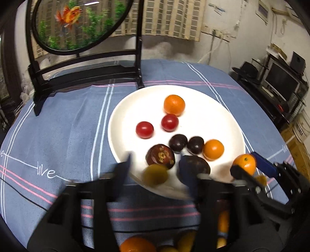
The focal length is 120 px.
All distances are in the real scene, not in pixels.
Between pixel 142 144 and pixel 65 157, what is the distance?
0.144 m

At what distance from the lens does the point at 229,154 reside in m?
0.184

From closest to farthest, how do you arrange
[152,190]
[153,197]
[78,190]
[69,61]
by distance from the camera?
1. [78,190]
2. [152,190]
3. [153,197]
4. [69,61]

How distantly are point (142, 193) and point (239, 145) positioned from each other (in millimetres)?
188

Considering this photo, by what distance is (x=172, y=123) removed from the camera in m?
0.203

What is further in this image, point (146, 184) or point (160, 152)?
point (160, 152)

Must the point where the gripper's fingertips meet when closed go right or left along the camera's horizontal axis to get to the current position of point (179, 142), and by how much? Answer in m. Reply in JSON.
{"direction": "right", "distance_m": 0.037}

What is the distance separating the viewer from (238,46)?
0.789m

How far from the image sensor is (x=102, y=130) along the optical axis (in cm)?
21.3

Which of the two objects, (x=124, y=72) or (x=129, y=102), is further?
(x=124, y=72)

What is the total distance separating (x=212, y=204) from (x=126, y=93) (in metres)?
0.302

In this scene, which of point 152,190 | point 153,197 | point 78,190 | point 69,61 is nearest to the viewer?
point 78,190

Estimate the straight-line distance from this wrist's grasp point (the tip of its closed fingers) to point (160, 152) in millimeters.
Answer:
33

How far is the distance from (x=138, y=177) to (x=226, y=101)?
1.015ft

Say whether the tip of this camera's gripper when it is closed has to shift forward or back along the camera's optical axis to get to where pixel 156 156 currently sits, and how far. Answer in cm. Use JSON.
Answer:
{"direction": "forward", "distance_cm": 2.6}

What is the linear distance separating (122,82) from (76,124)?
0.638ft

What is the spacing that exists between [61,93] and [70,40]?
169 mm

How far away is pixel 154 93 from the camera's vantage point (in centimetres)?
26.8

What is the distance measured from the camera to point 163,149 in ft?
0.540

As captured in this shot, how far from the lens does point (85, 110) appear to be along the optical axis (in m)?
0.242

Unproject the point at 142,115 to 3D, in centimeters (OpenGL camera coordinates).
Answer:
(-2.5, 1.6, -23.9)

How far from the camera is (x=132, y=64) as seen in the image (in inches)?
16.55

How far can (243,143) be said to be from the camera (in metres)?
0.176

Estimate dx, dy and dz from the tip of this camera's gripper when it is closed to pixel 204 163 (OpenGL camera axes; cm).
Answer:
(7.0, -2.2, -2.1)

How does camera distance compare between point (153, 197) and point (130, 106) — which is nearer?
point (153, 197)

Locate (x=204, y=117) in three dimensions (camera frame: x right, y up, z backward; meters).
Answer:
(0.111, 0.014, -0.252)

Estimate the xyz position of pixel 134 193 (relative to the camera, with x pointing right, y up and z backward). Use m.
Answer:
(-0.028, -0.097, -0.144)
